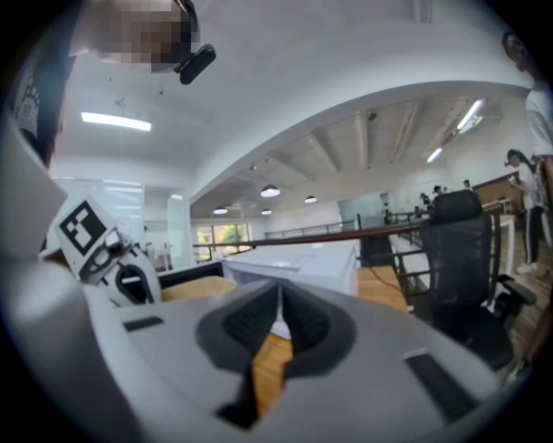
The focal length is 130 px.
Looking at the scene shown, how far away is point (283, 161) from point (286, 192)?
1.710 metres

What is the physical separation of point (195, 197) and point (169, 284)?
3.122 meters

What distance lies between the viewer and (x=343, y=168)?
478.7 centimetres

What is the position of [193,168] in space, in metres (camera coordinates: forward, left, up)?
(2.954, 2.206, 1.308)

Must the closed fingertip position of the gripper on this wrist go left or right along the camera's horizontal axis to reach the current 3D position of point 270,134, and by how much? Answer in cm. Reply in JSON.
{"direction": "left", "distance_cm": 8.8}

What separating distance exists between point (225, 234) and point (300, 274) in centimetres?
595.1

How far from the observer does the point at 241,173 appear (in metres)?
4.306

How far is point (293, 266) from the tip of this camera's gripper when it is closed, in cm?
19.8

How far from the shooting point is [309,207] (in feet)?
17.715

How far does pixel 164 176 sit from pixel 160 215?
4.821ft

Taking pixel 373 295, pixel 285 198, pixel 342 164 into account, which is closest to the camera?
pixel 373 295

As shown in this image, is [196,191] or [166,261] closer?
[196,191]

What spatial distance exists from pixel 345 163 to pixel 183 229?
567.7 centimetres

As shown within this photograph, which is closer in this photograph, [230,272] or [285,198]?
[230,272]

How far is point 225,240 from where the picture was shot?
18.515ft

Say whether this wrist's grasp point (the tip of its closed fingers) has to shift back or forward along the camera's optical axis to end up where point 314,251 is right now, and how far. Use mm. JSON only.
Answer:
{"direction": "forward", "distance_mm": 298}

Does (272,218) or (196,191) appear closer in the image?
(196,191)

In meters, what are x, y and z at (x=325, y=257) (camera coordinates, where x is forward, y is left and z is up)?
(0.321, -0.123, -0.102)

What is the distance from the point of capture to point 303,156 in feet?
13.219

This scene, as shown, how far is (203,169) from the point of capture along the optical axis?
2.491 metres

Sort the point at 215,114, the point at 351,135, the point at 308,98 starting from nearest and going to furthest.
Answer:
the point at 308,98 < the point at 215,114 < the point at 351,135

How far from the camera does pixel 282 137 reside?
135.8 cm

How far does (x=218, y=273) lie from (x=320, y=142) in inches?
165.73

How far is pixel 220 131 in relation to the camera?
2137 millimetres

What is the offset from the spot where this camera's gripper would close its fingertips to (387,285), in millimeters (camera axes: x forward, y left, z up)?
(347, -509, -258)

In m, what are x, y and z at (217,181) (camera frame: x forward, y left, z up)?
(2.229, 1.120, 0.680)

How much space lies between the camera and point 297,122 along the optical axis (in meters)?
1.174
